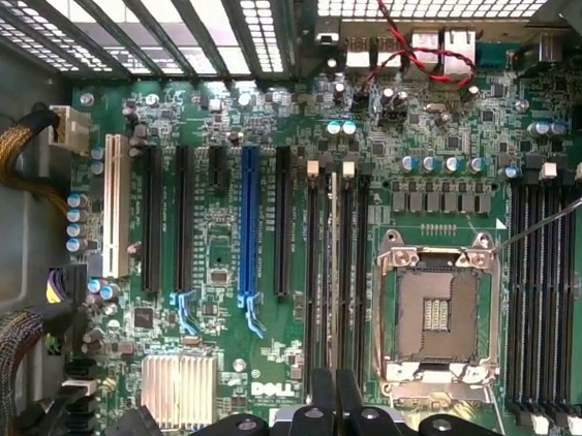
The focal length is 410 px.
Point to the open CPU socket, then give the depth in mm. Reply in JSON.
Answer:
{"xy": [438, 313], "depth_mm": 247}

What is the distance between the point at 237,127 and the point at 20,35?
0.12 meters

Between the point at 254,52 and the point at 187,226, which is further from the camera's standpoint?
the point at 187,226

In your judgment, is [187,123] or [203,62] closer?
[203,62]

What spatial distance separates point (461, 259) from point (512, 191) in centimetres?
5.2

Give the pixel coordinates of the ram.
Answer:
[333,276]

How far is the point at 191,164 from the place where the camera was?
25.7cm

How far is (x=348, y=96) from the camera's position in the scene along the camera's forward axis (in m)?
0.25

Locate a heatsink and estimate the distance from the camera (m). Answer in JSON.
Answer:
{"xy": [178, 385], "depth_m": 0.250}

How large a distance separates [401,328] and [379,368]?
1.11 inches

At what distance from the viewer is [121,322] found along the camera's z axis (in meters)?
0.26

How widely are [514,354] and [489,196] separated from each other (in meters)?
0.10

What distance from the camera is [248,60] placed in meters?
0.23

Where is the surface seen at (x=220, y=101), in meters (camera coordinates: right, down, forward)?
(-0.044, -0.073, 0.258)

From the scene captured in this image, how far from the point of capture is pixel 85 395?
0.25 metres

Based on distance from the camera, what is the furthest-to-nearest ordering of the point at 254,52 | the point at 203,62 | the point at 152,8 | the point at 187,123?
the point at 187,123 > the point at 203,62 > the point at 254,52 > the point at 152,8

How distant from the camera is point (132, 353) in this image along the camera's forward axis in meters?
0.26

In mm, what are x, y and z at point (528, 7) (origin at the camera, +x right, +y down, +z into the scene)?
(119, -106, 202)

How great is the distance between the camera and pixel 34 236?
0.24 metres

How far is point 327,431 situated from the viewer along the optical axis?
90mm
